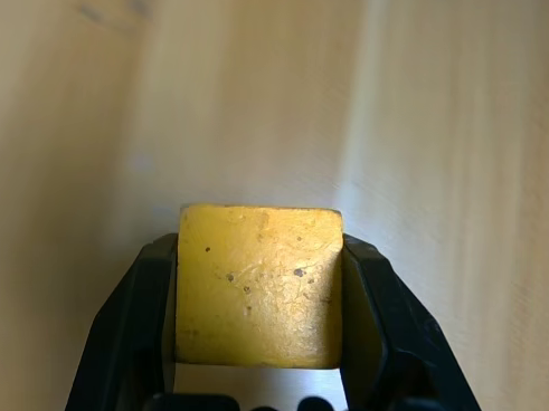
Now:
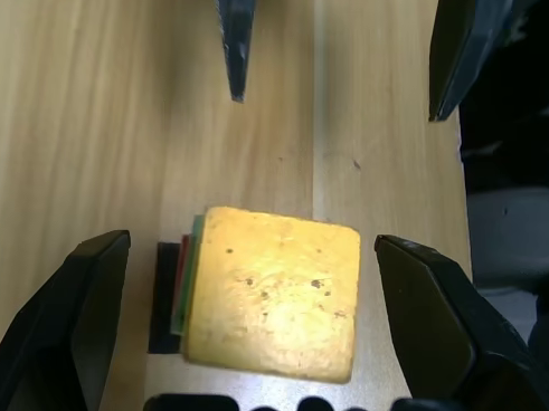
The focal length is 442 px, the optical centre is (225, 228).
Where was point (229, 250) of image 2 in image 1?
moved
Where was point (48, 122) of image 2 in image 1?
out of view
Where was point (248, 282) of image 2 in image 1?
moved
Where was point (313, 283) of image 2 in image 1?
moved
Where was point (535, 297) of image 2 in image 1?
out of view
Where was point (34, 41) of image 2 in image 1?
out of view
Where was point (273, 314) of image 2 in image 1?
moved
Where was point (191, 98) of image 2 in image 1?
out of view
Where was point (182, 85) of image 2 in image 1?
out of view
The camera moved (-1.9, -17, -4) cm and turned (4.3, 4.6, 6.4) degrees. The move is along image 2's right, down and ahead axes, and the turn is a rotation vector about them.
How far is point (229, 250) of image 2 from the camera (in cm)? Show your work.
Same point in image 1: it moved, so can't triangulate
Estimated depth ≈ 10.7 cm
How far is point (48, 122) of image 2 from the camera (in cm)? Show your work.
Same point in image 1: out of view, so can't triangulate
Estimated depth ≈ 23.6 cm
